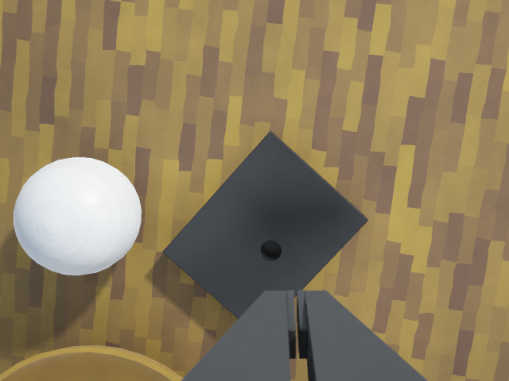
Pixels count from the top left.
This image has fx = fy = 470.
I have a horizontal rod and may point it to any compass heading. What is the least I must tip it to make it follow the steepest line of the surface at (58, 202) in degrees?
23°.

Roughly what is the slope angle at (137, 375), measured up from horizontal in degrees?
30°.

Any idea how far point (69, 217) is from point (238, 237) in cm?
9.5 centimeters.

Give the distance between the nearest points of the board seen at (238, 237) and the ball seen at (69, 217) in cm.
1.8 centimeters.

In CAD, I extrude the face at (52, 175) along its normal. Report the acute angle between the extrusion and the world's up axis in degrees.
50°.

